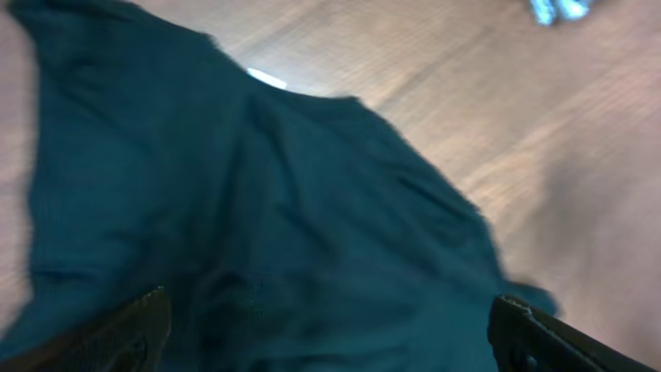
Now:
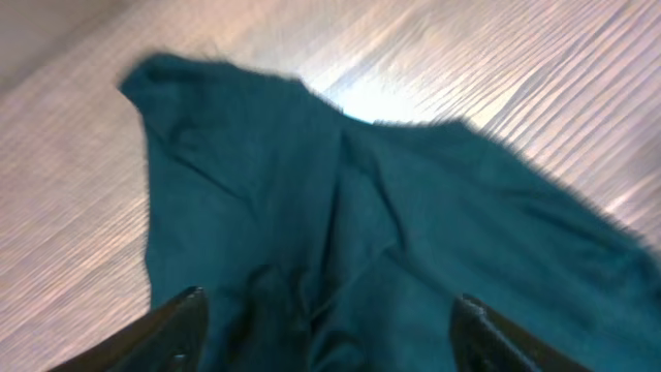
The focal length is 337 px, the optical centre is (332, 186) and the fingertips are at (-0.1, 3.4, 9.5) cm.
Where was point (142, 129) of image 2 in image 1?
[32, 58]
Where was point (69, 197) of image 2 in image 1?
out of view
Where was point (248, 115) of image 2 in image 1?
[155, 62]
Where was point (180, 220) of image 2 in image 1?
[73, 161]
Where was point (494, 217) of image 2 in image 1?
[373, 184]
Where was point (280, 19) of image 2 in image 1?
out of view
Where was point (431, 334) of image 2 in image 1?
[311, 278]
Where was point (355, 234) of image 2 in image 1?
[252, 188]
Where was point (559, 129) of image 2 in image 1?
[433, 120]
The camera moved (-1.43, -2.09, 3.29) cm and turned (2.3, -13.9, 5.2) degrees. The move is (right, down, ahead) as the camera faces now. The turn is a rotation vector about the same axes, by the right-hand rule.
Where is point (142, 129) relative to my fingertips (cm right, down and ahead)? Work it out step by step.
In image 1: (32, 58)
Lens distortion: small
Without the rotation = (32, 58) rotated by (-2.3, 13.9, -5.2) degrees = (149, 112)
Disparity in y = 112 - 129 = -17 px
Pixels from centre = 112 - 186 = -74 px
Depth = (focal length * move down - pixels from centre * move ahead) / disparity = (337 * (-2.09) - (-74) * 3.29) / (-17) = (-704.33 - (-243.46)) / (-17) = -460.87 / (-17) = 27.1 cm
Right of the camera: about -15.4 cm
Down from the camera: about -4.7 cm
Offset = (right, down, depth) - fingertips = (-15.4, -4.7, 27.1) - (-0.1, 3.4, 9.5) = (-15.3, -8.1, 17.6) cm
Is that point where the fingertips would close? no
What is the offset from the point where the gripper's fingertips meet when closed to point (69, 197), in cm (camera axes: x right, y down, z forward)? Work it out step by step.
In image 1: out of view, so can't triangulate
Depth: about 26.1 cm
Right of the camera: about -20.6 cm
Down from the camera: about 0.9 cm
Offset = (right, down, depth) - fingertips = (-20.6, 0.9, 26.1) - (-0.1, 3.4, 9.5) = (-20.5, -2.5, 16.6) cm
Is that point where the fingertips would close? no
